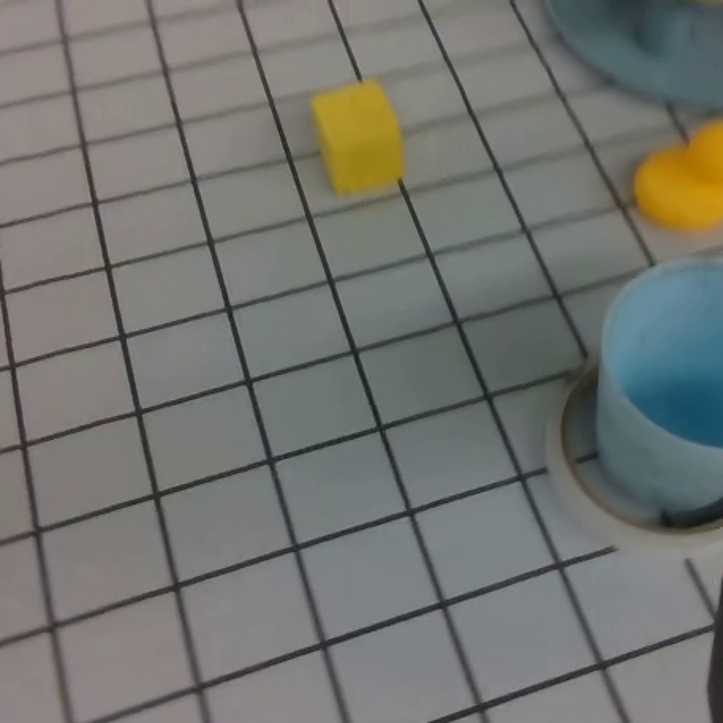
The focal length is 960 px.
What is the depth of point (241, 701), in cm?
35.9
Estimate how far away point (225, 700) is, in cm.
36.0
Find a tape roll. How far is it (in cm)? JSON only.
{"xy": [595, 502], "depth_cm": 38.9}
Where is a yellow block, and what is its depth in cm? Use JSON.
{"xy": [359, 135], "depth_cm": 45.9}
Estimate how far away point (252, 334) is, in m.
0.440
